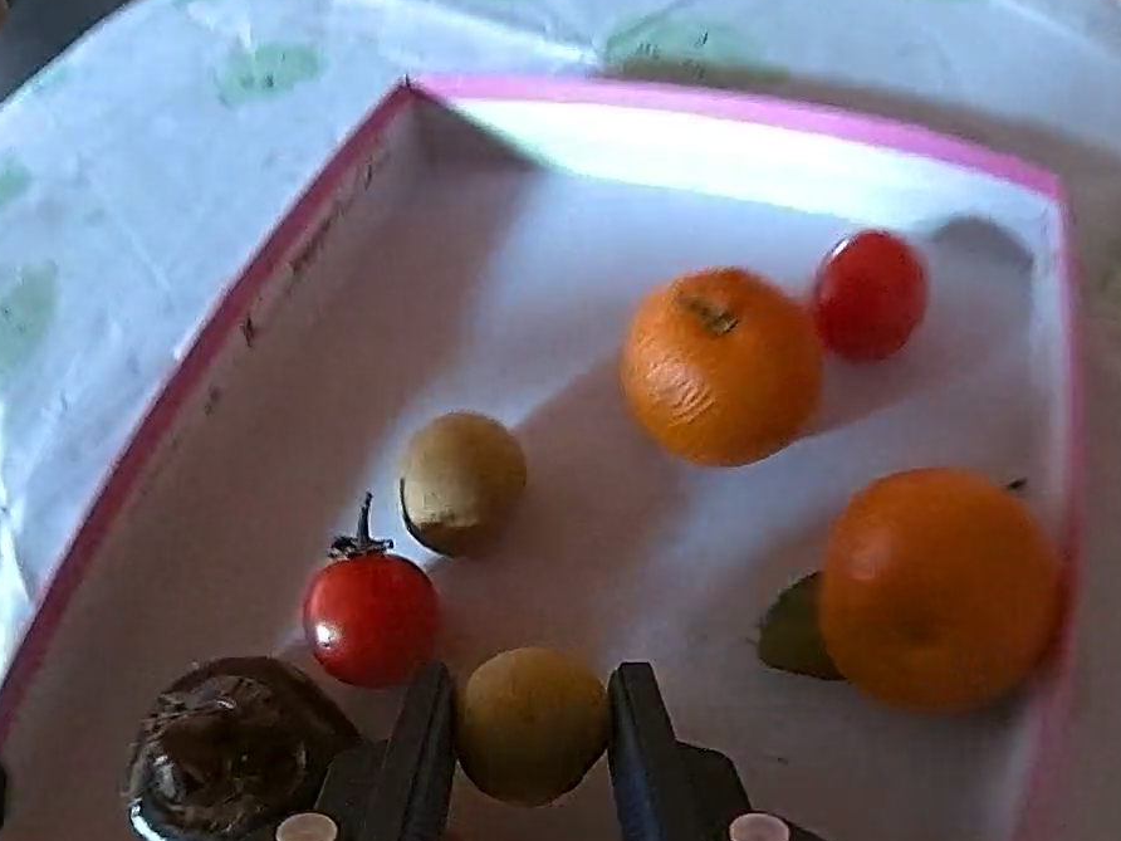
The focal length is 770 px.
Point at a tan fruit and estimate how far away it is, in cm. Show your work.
Location: (461, 478)
Edge pixels: (463, 411), (463, 555)
Apparent size = 555 - 411 = 144 px
Physical size ≈ 2.8 cm
Distance = focal length · physical size / apparent size = 770 · 2.8 / 144 = 15.0 cm
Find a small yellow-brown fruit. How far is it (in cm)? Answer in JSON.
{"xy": [529, 723], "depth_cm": 10.5}
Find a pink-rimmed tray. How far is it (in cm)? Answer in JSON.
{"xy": [1067, 406], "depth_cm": 12.1}
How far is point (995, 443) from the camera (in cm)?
14.6
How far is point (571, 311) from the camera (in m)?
0.185
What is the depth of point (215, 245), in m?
0.237
